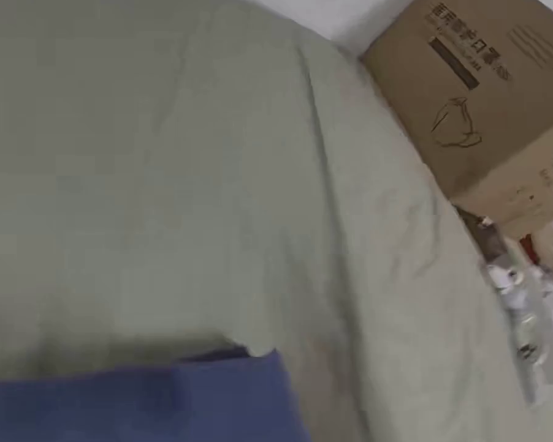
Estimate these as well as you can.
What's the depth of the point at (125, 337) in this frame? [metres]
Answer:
0.204 m.
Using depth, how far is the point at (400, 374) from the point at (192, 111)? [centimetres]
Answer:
36.5 cm.
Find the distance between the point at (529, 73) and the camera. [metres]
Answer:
0.594 m.
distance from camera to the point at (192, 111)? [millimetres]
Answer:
386 mm.
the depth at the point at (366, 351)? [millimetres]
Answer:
310 mm.
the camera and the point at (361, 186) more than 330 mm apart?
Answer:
Yes.
